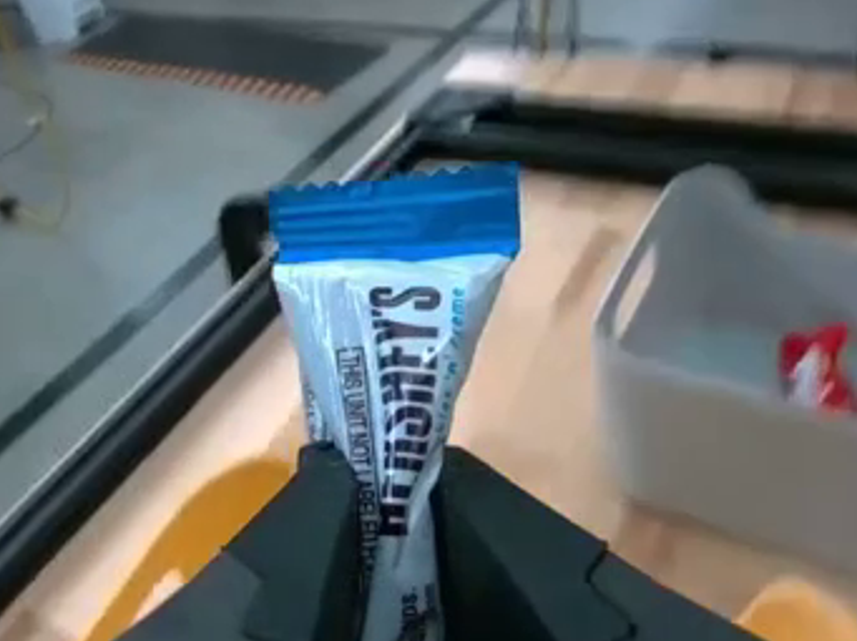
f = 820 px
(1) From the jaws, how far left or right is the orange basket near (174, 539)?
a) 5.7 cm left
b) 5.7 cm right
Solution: a)
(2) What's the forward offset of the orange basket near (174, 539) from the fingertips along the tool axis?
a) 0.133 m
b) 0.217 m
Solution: a)
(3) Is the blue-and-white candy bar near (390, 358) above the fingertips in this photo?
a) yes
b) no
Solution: a)
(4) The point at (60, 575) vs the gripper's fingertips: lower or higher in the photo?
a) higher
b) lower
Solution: b)
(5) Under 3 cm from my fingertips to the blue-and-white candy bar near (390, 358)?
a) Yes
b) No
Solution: a)
